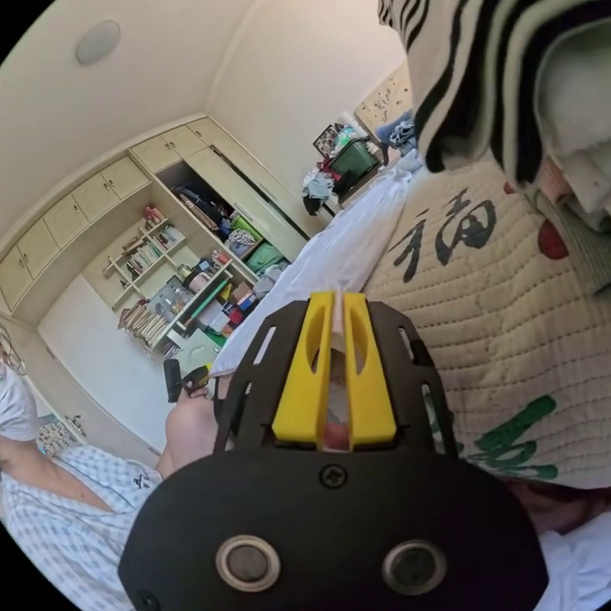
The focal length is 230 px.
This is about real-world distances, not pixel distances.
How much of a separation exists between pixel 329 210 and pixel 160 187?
7.768 feet

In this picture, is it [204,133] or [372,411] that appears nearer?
[372,411]

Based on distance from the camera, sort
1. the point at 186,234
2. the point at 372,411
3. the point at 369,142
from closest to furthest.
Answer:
the point at 372,411 < the point at 369,142 < the point at 186,234

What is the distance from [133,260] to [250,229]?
1.759 metres

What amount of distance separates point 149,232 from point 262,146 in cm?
216.1

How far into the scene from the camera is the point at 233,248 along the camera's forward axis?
9.972 ft

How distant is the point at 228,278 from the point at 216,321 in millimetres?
586

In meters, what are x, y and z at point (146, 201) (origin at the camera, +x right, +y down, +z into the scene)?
(-2.423, -1.505, 2.833)

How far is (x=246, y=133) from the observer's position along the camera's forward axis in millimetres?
3085

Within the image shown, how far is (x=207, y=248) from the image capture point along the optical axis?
3.074 meters

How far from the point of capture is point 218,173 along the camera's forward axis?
304.5cm

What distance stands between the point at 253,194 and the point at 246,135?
1.083 meters

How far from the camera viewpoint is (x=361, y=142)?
2.223 meters

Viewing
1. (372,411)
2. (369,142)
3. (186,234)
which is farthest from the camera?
(186,234)

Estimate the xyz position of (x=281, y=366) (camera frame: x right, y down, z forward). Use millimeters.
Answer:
(-9, 21, 80)

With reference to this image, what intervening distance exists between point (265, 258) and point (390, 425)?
130.65 inches

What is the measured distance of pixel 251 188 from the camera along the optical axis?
10.754 ft

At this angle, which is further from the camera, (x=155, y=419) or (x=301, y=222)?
(x=301, y=222)

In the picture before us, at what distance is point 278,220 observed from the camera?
11.099 feet

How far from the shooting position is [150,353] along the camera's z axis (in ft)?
8.446

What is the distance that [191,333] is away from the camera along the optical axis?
2676 mm

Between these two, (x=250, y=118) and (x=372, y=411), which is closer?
(x=372, y=411)

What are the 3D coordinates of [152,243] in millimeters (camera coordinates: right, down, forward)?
(-2226, -857, 2914)
